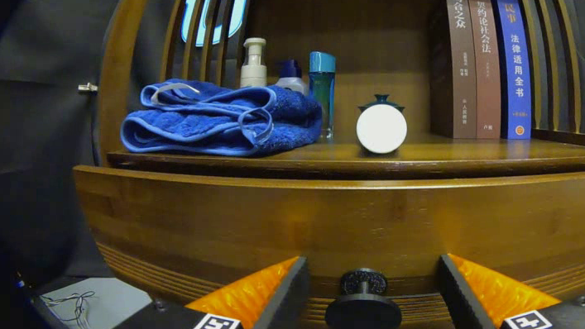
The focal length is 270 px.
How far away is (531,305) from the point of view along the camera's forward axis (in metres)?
0.06

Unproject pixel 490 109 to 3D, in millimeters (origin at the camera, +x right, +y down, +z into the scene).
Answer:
(257, -85, 283)

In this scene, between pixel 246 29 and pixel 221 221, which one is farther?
pixel 246 29

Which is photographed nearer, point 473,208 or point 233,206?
point 473,208

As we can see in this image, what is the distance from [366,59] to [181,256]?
0.46m

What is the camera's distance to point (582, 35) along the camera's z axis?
0.34 meters

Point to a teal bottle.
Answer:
[322,89]

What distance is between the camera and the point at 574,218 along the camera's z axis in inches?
3.81

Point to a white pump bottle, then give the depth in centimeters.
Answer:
(253,64), 40.6 centimeters

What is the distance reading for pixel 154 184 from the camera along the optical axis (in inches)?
6.67

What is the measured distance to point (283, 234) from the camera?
148 millimetres

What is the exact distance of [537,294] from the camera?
63 mm

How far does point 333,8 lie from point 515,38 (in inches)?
13.89

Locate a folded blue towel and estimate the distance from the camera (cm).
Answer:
(223, 117), 21.7 cm

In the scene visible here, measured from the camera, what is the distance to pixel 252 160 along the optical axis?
192mm

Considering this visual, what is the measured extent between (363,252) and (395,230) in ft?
0.08

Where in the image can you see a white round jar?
(382,127)

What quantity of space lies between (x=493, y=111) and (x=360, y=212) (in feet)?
0.96

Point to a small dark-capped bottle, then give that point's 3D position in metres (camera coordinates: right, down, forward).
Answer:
(290, 74), at (-0.010, -0.159, 0.405)

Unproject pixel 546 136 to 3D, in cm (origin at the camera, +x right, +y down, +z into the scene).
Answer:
(32.7, -4.0, 23.8)

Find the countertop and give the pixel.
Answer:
(467, 154)

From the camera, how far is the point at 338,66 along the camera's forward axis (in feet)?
1.56

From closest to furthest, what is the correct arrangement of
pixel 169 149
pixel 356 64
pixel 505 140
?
pixel 169 149
pixel 505 140
pixel 356 64
